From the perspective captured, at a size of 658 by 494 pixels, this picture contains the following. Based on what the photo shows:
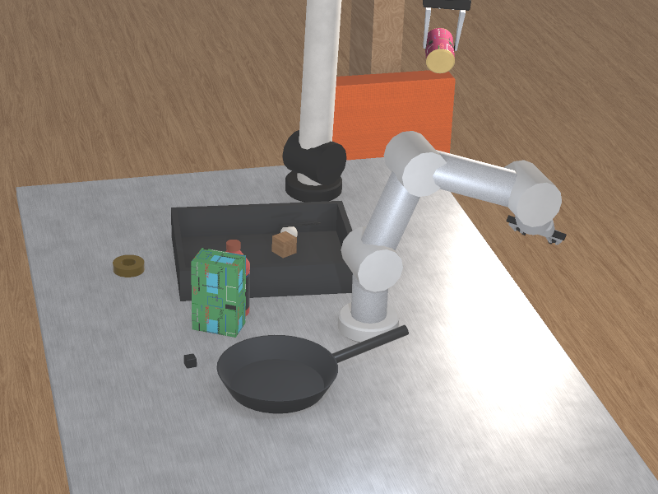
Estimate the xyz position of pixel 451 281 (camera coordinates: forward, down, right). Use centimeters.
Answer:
(348.7, 7.6, 27.3)

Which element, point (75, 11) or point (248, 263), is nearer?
point (248, 263)

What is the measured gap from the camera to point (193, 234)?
3621 millimetres

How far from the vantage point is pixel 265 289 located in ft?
11.12

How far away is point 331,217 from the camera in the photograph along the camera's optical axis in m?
3.66

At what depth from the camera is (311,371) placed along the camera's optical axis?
3.14m

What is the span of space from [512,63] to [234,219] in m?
3.61

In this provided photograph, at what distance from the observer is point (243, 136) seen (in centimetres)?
621.2

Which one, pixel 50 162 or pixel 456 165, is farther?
pixel 50 162

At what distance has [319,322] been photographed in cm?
331.2

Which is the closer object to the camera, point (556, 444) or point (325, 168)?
point (556, 444)

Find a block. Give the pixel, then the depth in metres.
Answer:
(190,361), 3.131 metres

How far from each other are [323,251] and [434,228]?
297mm

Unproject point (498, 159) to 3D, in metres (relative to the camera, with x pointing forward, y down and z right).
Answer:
(6.099, -0.343, 0.662)

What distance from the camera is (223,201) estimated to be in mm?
3796

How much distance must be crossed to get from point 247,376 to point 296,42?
165.32 inches

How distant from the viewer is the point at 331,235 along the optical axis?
11.978 feet

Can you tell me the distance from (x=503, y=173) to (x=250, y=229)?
2.505ft
